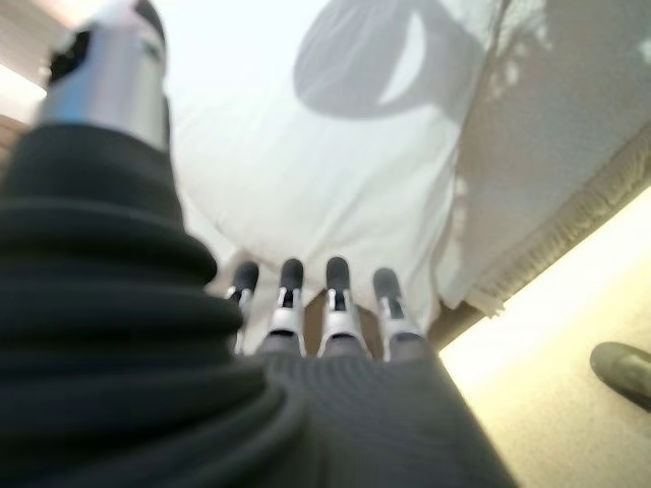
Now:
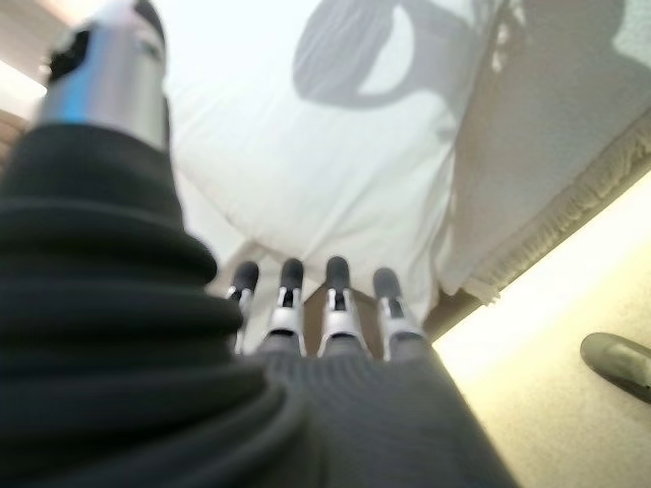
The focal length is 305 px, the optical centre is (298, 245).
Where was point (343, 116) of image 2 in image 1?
[337, 119]
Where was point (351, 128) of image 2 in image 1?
[345, 132]
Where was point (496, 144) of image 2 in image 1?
[500, 148]
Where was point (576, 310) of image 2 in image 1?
[585, 320]
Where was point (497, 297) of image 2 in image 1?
[501, 309]
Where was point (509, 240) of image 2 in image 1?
[514, 249]
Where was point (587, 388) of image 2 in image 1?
[597, 402]
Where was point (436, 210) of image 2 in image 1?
[436, 219]
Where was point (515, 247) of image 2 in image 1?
[520, 257]
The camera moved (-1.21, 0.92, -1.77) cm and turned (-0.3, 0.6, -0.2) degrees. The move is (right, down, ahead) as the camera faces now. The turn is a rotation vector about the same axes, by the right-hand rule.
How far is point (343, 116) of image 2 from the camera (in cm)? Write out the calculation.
In image 1: (337, 119)
Lens distortion: small
Corrected for the turn = (337, 119) rotated by (0.3, -0.6, 0.2) degrees = (334, 117)
Disparity in x = 334 − 343 = -9 px, too small to triangulate
Depth ≈ 34.6 cm
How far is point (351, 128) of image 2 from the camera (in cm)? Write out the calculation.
In image 1: (345, 132)
Lens distortion: small
Corrected for the turn = (345, 132) rotated by (0.3, -0.6, 0.2) degrees = (342, 131)
Disparity in x = 342 − 351 = -9 px, too small to triangulate
Depth ≈ 34.1 cm
